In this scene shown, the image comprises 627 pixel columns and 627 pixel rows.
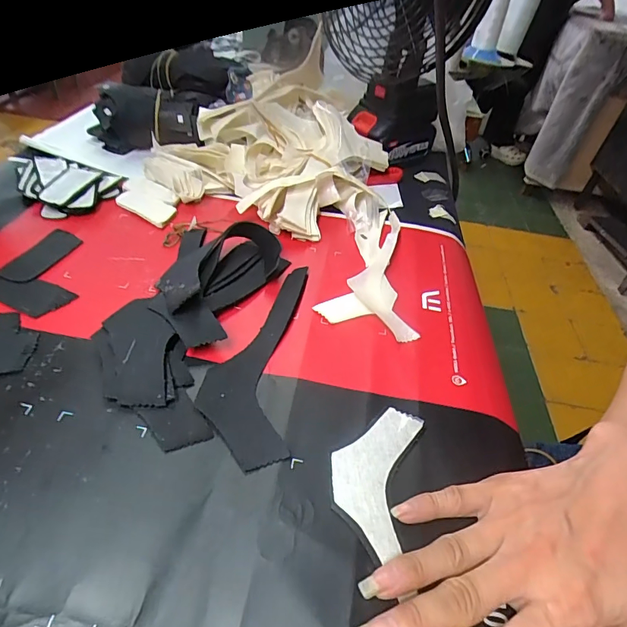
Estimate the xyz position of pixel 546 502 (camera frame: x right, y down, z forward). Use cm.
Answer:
(12.0, 9.8, 22.1)

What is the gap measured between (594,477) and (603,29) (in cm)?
197.3

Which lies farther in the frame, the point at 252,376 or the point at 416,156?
the point at 416,156

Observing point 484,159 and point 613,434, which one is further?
point 484,159

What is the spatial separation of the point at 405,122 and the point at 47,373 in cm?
46.1

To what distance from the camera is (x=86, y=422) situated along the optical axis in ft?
0.840

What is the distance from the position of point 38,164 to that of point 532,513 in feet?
1.711

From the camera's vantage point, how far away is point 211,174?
47.7 centimetres

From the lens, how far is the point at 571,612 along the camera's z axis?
18.9 centimetres

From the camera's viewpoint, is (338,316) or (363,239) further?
(363,239)

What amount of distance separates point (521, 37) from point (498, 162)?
196.6cm

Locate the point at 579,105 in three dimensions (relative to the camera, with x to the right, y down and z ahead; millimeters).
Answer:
(1129, -884, 1823)

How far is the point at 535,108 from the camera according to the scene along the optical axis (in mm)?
2118

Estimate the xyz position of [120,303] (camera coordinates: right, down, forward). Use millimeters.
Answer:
(-151, -8, 336)

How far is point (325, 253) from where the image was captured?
16.12 inches

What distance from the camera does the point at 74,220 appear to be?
1.330 ft

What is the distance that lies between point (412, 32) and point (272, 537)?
437 millimetres

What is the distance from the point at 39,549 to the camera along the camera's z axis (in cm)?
20.7

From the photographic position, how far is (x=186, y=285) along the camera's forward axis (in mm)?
321

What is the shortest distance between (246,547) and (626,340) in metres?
1.712

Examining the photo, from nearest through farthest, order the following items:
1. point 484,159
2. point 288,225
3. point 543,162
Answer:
point 288,225, point 543,162, point 484,159

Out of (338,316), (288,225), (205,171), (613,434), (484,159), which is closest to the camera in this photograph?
(613,434)

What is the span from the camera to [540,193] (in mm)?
2140
